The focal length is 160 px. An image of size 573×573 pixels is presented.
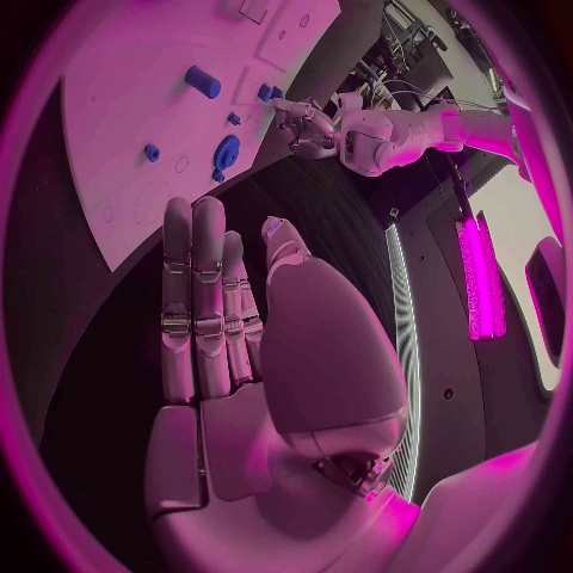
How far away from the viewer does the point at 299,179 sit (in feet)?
4.161

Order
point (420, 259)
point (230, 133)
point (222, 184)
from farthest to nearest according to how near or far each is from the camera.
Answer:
point (420, 259)
point (222, 184)
point (230, 133)

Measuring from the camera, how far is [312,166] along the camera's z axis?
5.282 ft

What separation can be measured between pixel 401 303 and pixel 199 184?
2.070 m

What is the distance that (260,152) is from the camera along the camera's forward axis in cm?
40.5

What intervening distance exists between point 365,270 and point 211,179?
1.539m

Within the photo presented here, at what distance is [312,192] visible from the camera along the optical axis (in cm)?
132.3

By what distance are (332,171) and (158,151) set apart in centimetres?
245.1

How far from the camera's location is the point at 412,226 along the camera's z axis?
6.843ft

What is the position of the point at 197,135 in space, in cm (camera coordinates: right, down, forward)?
(-11.8, -17.1, 17.1)

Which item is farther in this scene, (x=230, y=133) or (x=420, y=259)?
(x=420, y=259)

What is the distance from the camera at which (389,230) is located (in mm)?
2596

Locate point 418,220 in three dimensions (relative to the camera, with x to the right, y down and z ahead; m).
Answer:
(2.245, -0.873, 2.004)

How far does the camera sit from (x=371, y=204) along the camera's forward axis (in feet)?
8.389

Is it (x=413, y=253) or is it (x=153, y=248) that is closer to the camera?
(x=153, y=248)

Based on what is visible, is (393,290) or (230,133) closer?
(230,133)

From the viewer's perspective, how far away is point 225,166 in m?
0.267

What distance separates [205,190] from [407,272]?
7.642 feet

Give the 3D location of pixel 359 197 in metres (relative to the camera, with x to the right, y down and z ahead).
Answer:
(1.369, -1.248, 2.471)

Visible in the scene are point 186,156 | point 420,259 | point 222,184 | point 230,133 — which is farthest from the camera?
point 420,259

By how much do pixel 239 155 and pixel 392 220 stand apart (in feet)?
10.551

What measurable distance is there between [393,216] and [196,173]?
333.0 cm

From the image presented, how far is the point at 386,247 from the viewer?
2381mm
